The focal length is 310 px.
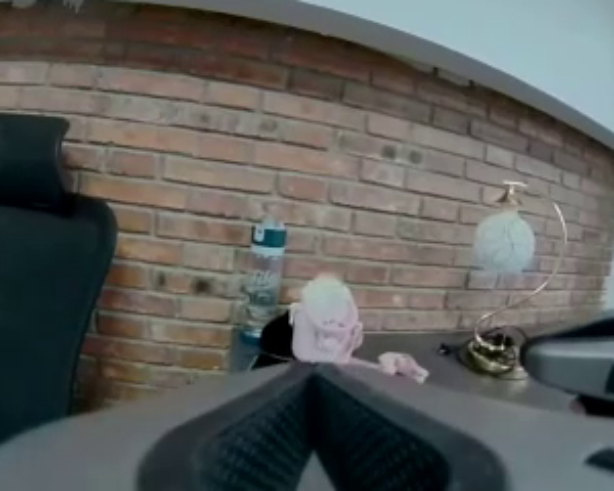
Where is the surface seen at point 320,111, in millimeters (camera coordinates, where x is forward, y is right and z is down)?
(640, 29, -295)

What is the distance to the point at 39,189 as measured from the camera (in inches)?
17.16

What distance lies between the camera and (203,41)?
22.16 inches

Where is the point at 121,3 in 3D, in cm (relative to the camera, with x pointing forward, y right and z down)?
(50.6, -41.9, -52.7)

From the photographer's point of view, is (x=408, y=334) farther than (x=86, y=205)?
Yes

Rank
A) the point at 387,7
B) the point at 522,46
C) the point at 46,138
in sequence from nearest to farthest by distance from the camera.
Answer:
the point at 46,138
the point at 387,7
the point at 522,46

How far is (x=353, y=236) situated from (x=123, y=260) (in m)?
0.505

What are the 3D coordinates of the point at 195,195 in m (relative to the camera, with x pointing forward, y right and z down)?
(0.616, -0.232, -0.101)

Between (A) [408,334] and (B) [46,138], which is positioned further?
(A) [408,334]

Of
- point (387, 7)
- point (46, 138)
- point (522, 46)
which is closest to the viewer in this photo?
point (46, 138)

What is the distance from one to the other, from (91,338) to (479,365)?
85.2 cm

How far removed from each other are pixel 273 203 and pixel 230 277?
184 millimetres

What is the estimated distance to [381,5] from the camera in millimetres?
494

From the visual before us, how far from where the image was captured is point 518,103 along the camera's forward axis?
74.8 cm

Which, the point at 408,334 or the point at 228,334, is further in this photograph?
the point at 408,334

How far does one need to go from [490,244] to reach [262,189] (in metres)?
0.483

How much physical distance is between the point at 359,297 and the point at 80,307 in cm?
57.4

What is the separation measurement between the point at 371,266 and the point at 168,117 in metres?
0.560

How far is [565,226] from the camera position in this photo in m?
0.860

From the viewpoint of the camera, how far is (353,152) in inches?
26.42

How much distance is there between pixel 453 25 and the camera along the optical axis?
531 mm

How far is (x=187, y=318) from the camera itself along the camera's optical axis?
653 mm

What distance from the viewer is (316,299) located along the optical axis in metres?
0.537
